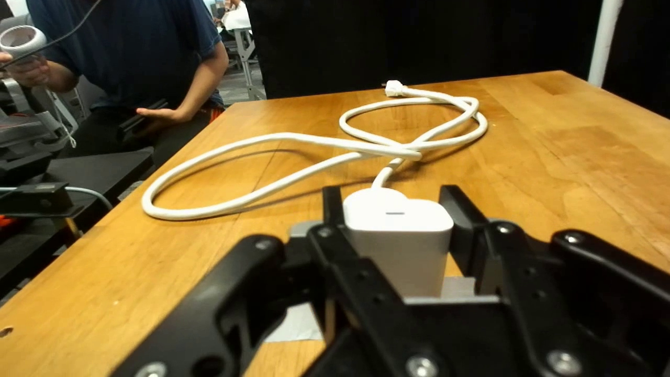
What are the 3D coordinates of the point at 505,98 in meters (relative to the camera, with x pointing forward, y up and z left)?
(0.573, 0.137, -0.252)

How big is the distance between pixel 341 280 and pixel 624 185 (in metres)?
0.337

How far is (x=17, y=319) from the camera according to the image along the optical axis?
0.869 ft

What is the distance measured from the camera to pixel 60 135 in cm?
213.6

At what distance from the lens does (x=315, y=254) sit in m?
0.117

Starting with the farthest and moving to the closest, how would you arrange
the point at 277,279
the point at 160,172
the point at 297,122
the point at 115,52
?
the point at 115,52 > the point at 297,122 > the point at 160,172 > the point at 277,279

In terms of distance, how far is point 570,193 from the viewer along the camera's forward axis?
1.064 feet

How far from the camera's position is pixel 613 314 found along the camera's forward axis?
0.113 m

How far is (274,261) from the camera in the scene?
107 millimetres

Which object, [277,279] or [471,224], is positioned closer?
[277,279]

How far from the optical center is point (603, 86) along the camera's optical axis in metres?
0.715

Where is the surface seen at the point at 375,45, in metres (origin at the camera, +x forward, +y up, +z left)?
(0.769, 0.291, -0.078)

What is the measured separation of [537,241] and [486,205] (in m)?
0.202

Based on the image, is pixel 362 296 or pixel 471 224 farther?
pixel 471 224

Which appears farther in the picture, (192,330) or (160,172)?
(160,172)

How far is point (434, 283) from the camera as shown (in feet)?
0.522

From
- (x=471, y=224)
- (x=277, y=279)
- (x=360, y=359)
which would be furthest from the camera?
(x=471, y=224)

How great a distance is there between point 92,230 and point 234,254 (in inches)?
12.85

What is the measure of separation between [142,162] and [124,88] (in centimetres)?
88.5

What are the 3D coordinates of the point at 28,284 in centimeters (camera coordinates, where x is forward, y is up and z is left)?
(30.0, -7.3, 24.0)

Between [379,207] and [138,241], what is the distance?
0.261m

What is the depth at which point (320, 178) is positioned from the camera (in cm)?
40.4

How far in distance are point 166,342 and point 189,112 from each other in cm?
130.2
